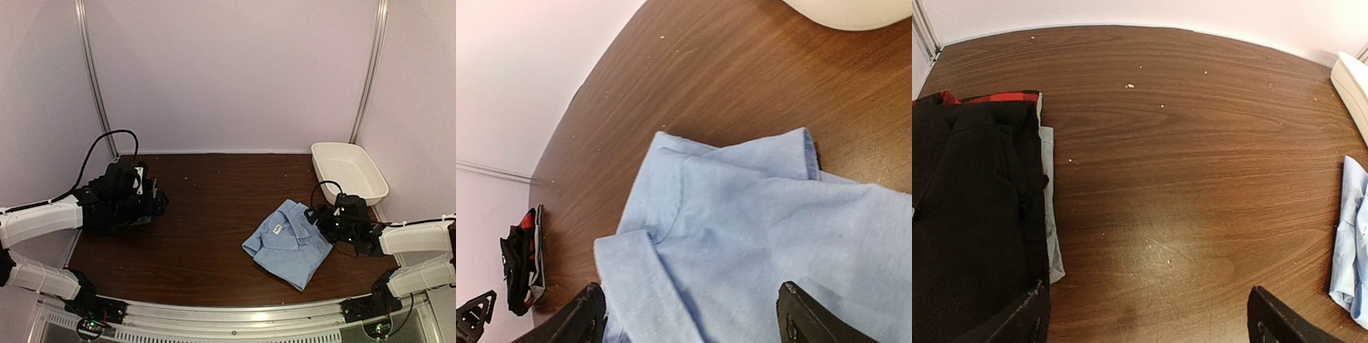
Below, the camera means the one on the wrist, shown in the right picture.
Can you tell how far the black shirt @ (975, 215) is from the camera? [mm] About 144 mm.
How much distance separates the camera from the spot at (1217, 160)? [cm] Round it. The depth is 30 cm.
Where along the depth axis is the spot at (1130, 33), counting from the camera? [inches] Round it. Close to 15 in.
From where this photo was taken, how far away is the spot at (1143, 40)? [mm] Its depth is about 380 mm.
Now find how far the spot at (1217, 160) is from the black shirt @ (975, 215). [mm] About 268 mm.
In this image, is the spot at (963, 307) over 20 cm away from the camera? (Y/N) N
